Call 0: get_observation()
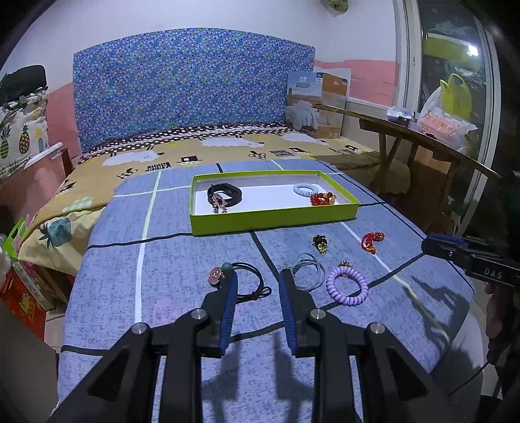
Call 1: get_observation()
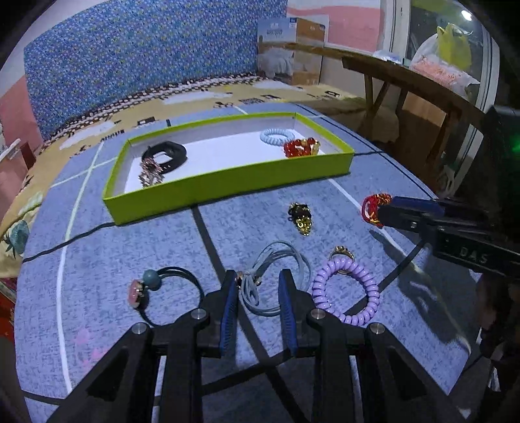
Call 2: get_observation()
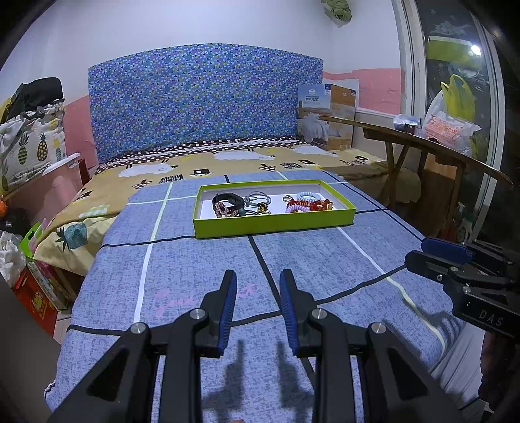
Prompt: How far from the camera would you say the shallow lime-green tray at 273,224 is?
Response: From where the picture was taken, the shallow lime-green tray at 273,224 is about 0.308 metres away.

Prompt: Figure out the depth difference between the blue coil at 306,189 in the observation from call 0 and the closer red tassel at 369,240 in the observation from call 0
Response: Relative to the camera, the blue coil at 306,189 in the observation from call 0 is deeper than the red tassel at 369,240 in the observation from call 0 by 0.141 metres.

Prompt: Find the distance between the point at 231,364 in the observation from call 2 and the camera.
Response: Along the camera's viewing axis, the point at 231,364 in the observation from call 2 is 0.139 metres out.

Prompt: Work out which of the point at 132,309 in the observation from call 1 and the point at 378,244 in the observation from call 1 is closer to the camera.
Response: Of the two, the point at 132,309 in the observation from call 1 and the point at 378,244 in the observation from call 1, the one nearest the camera is the point at 132,309 in the observation from call 1.

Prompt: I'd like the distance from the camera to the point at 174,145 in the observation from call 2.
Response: The range from the camera to the point at 174,145 in the observation from call 2 is 1.334 metres.

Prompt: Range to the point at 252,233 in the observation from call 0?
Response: Relative to the camera, the point at 252,233 in the observation from call 0 sits at a depth of 0.282 metres.

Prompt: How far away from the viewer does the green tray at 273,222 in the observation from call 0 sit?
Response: Along the camera's viewing axis, the green tray at 273,222 in the observation from call 0 is 0.288 metres out.

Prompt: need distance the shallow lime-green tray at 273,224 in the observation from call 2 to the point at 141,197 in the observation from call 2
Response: Going straight from the shallow lime-green tray at 273,224 in the observation from call 2 to the point at 141,197 in the observation from call 2 covers 0.346 metres.

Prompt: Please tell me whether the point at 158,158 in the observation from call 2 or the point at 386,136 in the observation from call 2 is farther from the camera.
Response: Of the point at 158,158 in the observation from call 2 and the point at 386,136 in the observation from call 2, the one farther from the camera is the point at 158,158 in the observation from call 2.

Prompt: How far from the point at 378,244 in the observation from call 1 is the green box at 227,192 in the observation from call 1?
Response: The vector from the green box at 227,192 in the observation from call 1 to the point at 378,244 in the observation from call 1 has a length of 0.150 metres.

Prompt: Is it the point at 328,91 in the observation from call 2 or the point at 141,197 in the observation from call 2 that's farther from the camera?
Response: Of the two, the point at 328,91 in the observation from call 2 and the point at 141,197 in the observation from call 2, the farther is the point at 328,91 in the observation from call 2.

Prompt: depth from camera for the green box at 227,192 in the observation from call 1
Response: The camera sees the green box at 227,192 in the observation from call 1 at a depth of 0.187 metres.

